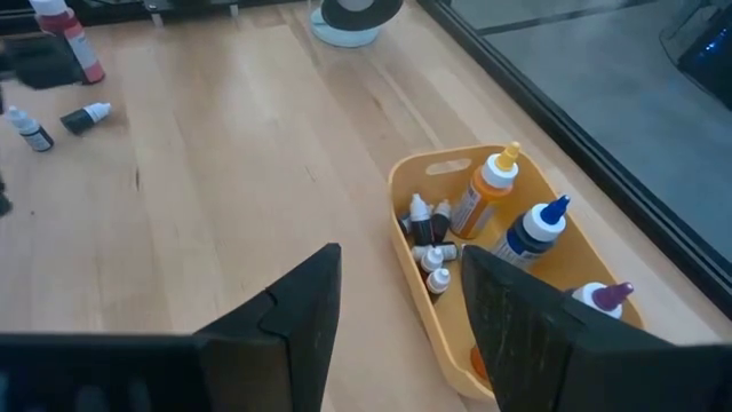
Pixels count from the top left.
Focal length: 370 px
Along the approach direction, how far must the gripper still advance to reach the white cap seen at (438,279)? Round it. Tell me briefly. Close to 16cm.
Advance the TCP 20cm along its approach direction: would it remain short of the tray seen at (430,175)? yes
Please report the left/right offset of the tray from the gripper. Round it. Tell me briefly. About 5cm right, I think.
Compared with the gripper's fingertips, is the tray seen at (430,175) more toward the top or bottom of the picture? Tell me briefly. The tray seen at (430,175) is nearer the top of the picture than the gripper's fingertips.
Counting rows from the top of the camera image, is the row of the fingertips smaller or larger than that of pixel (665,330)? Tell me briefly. The row number is smaller for the fingertips.
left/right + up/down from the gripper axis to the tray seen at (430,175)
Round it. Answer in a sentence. It's 5cm right and 4cm down.
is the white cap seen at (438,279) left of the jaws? no
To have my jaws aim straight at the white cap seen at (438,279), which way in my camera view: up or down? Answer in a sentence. Nudge it down.
